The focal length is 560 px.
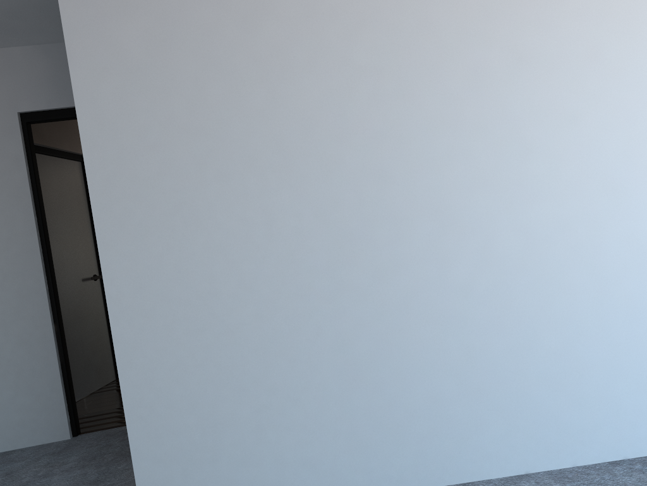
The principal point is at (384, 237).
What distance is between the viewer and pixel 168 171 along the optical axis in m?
2.17

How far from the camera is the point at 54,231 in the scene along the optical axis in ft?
14.9

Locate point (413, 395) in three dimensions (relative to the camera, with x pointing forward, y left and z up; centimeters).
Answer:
(220, -11, -63)

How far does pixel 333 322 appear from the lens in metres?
2.19

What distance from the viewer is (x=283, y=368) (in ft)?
7.20

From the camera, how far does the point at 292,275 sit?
7.17 feet

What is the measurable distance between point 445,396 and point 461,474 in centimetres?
32

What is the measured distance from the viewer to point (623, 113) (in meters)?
2.18

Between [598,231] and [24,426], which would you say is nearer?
[598,231]

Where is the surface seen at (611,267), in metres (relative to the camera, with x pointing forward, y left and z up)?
(2.19, -0.89, -0.12)

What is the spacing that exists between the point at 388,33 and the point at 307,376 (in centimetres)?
138

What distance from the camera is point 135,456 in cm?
220

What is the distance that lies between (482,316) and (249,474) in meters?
1.12

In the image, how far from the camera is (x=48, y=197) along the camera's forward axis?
4.53 meters

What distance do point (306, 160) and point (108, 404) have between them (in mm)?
3191

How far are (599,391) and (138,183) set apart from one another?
1995 millimetres

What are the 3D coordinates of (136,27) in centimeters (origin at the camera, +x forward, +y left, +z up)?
(216, 97, 82)

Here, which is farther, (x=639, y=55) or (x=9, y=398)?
(x=9, y=398)

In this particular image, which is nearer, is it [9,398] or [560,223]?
[560,223]

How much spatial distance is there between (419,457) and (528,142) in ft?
4.31

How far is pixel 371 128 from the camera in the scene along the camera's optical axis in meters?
2.17
